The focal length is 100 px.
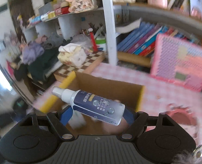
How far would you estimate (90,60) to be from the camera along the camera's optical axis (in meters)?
0.514

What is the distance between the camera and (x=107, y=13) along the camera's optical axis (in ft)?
1.228

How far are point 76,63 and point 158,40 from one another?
1.314 ft

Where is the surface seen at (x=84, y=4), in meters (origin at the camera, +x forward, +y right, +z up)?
(0.380, -0.073, 0.374)

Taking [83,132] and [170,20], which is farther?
[170,20]

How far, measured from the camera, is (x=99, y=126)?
301 millimetres

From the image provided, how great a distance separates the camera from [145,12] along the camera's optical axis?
1.569 feet

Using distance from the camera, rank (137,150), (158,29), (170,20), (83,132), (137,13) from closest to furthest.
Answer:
(137,150), (83,132), (158,29), (170,20), (137,13)

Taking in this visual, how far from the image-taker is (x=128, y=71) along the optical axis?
1.630ft

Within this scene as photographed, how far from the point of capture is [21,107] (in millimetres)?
943

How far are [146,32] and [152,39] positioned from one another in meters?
0.045

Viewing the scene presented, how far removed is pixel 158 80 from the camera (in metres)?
0.426

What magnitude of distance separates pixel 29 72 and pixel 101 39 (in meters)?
0.483

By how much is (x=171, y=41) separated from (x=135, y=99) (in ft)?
1.046

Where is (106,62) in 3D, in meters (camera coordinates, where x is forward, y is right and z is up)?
(0.607, 0.033, 0.117)

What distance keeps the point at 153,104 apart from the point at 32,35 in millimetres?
1428

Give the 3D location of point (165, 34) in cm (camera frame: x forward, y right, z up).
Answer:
(36.0, 29.9, 21.8)

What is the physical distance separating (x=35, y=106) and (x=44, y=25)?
2.813 ft

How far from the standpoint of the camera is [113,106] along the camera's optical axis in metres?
0.119

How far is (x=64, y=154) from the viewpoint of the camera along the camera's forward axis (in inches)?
1.51

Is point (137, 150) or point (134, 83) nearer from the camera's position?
point (137, 150)

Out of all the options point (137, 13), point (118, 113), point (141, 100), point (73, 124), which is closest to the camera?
point (118, 113)

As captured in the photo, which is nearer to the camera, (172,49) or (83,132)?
(83,132)
